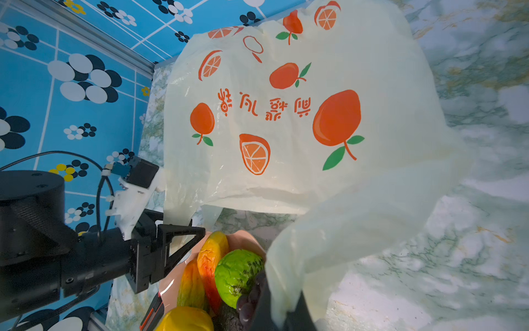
From the camera's view, relative to the plastic bag at <305, 124>, the mango at <215, 248> is on the left.
For the plastic bag at <305, 124> to end up where the green fruit at <241, 264> is, the camera-frame move is 8 cm to the left, 16 cm down and 7 cm forward.
toward the mango at <215, 248>, the camera-relative depth direction for the plastic bag at <305, 124>: farther
The vertical direction in the picture that takes the plastic bag at <305, 124> to the mango at <215, 248> is down.
